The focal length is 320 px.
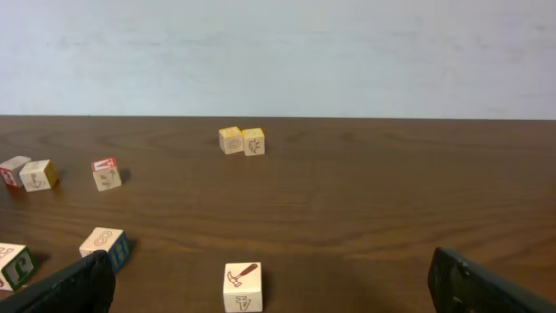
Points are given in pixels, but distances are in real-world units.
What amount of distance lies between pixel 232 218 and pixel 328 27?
35.1 cm

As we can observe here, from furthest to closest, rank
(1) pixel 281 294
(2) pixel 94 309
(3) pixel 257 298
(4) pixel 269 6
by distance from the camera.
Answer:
1. (4) pixel 269 6
2. (1) pixel 281 294
3. (3) pixel 257 298
4. (2) pixel 94 309

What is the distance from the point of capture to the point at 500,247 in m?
0.320

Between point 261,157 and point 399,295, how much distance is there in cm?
26.5

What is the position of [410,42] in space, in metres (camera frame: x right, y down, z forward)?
(0.217, -0.186, 0.532)

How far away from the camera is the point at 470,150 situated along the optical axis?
49.2 centimetres

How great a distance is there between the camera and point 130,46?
554mm

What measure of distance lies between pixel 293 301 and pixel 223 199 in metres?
0.161

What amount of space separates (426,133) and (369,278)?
33.6 centimetres

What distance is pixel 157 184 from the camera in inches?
16.47

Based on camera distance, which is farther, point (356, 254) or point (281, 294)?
point (356, 254)

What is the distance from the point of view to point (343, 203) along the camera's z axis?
1.258 ft

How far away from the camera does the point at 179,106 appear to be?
0.606 metres

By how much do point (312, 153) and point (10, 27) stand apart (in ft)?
1.892

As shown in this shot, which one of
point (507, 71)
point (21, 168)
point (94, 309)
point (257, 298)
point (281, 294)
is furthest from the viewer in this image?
point (507, 71)

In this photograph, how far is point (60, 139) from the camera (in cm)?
53.6

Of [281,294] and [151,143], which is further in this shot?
[151,143]

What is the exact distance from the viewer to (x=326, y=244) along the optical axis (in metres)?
0.325

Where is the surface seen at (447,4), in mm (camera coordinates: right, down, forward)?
(261, -235, 503)

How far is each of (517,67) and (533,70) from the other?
2.8cm

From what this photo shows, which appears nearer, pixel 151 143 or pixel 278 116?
pixel 151 143

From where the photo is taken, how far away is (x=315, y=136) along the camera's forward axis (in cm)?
53.5

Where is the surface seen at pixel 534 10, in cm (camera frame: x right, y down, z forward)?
(39.1, -22.3, 50.3)
